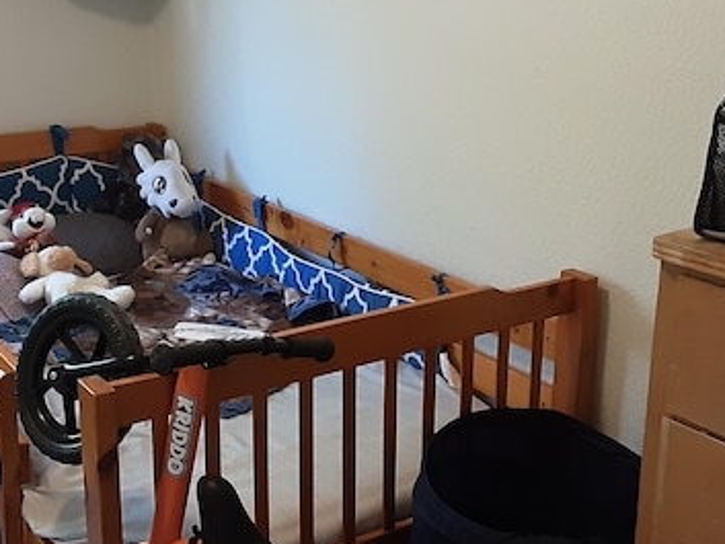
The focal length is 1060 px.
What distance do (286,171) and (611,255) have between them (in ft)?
3.75

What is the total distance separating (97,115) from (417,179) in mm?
1481

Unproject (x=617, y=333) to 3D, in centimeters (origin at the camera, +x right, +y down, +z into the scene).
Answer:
(44, 11, 189)

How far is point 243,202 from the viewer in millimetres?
2956

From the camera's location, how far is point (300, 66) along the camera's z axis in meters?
2.66

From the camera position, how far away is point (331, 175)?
8.54ft

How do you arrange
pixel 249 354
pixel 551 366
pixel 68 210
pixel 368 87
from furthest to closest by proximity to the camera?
pixel 68 210
pixel 368 87
pixel 551 366
pixel 249 354

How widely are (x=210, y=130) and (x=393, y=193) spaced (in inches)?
38.4

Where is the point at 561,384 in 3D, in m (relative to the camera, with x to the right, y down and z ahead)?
(0.36, 0.20, 1.95)

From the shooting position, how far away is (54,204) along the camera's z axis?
3200mm

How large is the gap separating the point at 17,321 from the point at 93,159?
0.96 m

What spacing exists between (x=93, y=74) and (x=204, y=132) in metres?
0.45

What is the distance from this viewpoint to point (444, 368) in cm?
221

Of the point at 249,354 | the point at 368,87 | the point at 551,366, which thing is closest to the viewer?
the point at 249,354

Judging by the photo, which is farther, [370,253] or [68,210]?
[68,210]

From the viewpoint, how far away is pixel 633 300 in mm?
1848

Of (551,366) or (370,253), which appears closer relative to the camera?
(551,366)

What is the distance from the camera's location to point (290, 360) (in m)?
1.61

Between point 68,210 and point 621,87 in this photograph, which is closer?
point 621,87

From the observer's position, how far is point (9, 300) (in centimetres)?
255

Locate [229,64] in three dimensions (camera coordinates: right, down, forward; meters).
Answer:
(-0.38, -0.59, 3.00)

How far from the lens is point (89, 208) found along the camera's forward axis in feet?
10.6

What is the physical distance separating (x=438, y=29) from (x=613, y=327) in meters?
0.71
